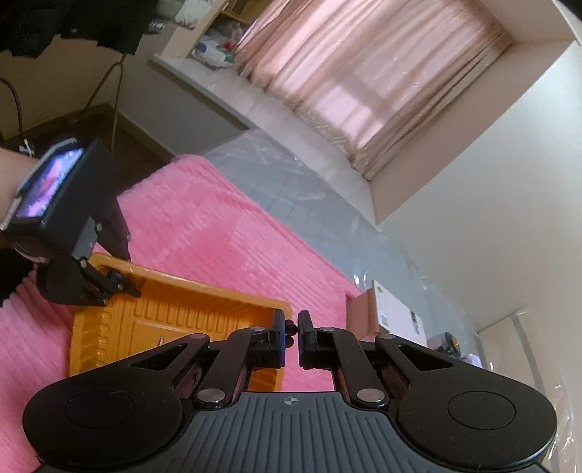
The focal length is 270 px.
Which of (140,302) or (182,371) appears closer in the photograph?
(182,371)

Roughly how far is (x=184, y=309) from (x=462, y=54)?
7.397 feet

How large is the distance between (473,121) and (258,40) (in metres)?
1.472

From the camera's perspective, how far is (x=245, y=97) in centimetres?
136.1

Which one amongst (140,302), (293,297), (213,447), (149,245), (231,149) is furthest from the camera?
(231,149)

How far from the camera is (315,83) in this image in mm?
1649

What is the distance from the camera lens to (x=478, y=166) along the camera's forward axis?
1.054 metres

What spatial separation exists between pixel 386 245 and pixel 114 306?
1.170 m

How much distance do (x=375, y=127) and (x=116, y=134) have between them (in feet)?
5.690

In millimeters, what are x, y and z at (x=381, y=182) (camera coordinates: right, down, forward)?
(606, -478, 1723)

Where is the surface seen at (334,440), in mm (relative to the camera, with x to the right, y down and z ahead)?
(8, 37, 44)

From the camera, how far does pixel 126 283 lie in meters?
0.254

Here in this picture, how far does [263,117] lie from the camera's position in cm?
130.1

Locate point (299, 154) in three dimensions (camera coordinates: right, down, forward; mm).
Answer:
(41, -486, 1291)

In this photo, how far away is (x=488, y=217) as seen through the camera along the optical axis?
46.20 inches

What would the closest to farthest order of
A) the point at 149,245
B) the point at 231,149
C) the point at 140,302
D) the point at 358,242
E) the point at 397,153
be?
the point at 140,302
the point at 149,245
the point at 231,149
the point at 358,242
the point at 397,153

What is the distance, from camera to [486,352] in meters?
1.495

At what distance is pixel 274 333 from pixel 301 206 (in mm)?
839

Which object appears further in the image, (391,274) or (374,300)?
(391,274)

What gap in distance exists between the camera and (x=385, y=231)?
4.449 feet

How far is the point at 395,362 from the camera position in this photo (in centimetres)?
7.1

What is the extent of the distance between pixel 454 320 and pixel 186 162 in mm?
1504

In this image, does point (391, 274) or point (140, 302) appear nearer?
point (140, 302)
